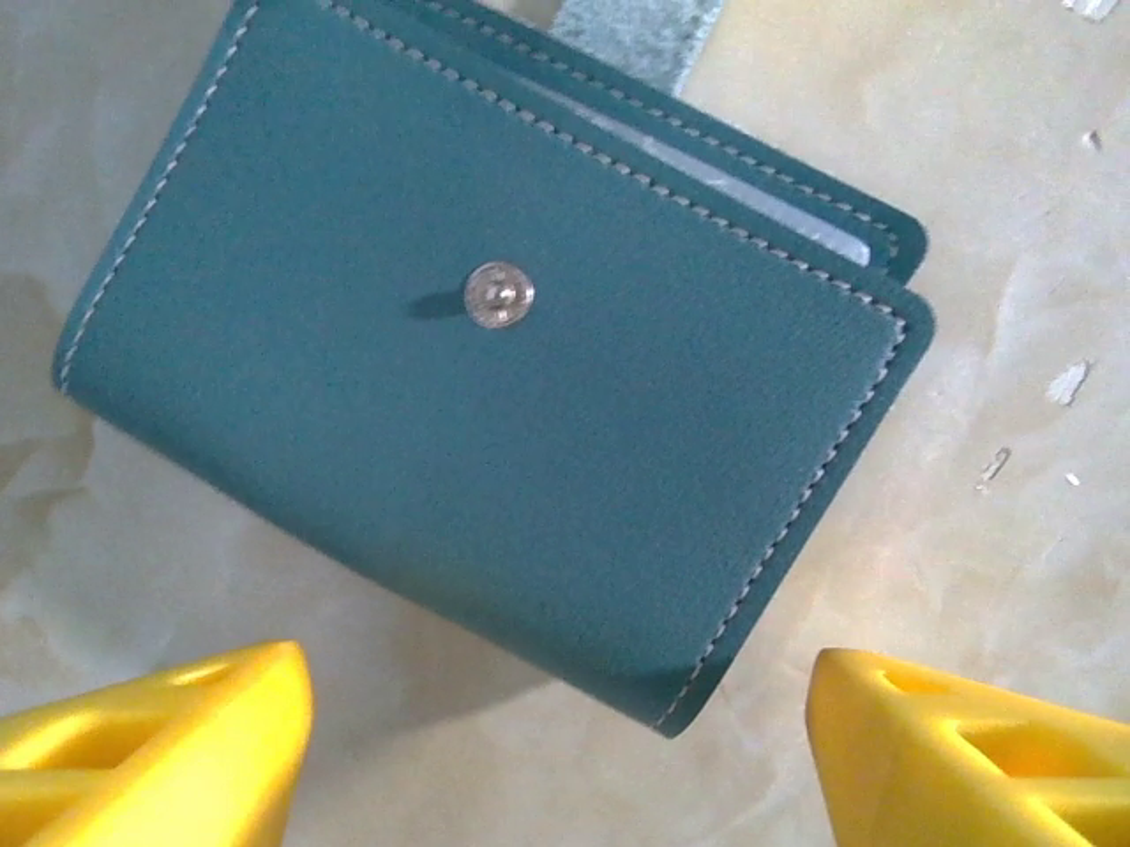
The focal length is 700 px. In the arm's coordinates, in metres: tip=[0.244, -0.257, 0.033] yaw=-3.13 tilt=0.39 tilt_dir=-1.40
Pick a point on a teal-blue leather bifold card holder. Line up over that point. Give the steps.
Teal-blue leather bifold card holder: at (523, 336)
Where the gripper would land: (560, 675)
Gap right in the picture ≈ -0.005 m
Gap up in the picture ≈ 0.047 m
Picture right, in the arm's axes = (cos(yaw), sin(yaw)) = (cos(-3.13), sin(-3.13)) = (-1.000, -0.012)
Picture up, in the arm's axes = (-sin(yaw), cos(yaw)) = (0.012, -1.000)
Move = gap right × picture right + gap up × picture up = -0.005 × (-1.000, -0.012) + 0.047 × (0.012, -1.000) = (0.006, -0.047) m
Target = tip + move = (0.244, -0.257) + (0.006, -0.047) = (0.250, -0.304) m
Length of the move = √(0.006² + (-0.047)²) = 0.047 m
Lined up before moving (within 0.02 m)? 0.047 ≥ 0.02, so no
